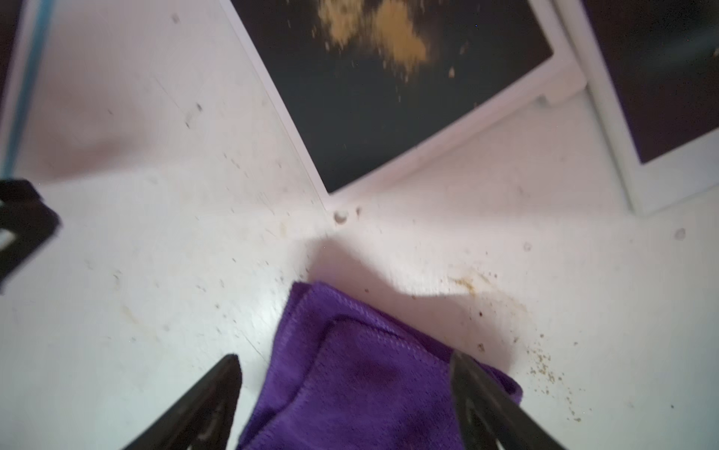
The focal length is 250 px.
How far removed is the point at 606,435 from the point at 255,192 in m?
0.293

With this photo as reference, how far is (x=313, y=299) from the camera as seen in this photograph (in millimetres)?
149

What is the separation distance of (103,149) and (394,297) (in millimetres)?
242

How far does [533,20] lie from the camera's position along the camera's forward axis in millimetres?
139

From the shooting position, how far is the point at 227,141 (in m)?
0.177

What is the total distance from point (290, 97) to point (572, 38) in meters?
0.164

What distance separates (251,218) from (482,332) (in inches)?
7.12

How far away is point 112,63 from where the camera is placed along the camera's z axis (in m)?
0.179

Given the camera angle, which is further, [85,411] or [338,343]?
[85,411]

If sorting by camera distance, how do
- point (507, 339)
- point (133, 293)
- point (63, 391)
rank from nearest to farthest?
1. point (507, 339)
2. point (133, 293)
3. point (63, 391)

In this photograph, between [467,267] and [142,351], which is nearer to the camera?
[467,267]

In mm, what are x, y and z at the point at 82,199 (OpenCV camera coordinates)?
(-216, -19, 202)

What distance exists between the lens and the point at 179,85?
175 mm

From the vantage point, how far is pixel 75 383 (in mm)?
240

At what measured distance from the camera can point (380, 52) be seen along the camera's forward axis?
0.153 metres

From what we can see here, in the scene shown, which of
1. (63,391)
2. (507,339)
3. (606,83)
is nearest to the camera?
(606,83)

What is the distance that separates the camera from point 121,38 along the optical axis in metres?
0.175

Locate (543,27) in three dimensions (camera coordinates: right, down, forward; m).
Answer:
(0.106, -0.101, 0.139)

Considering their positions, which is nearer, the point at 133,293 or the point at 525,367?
the point at 525,367

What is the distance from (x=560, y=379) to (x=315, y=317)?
0.570ft

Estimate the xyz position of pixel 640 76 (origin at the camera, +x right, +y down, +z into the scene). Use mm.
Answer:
(157, -75, 136)

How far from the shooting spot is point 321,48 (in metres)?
0.158

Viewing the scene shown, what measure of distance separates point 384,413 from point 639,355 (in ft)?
0.558
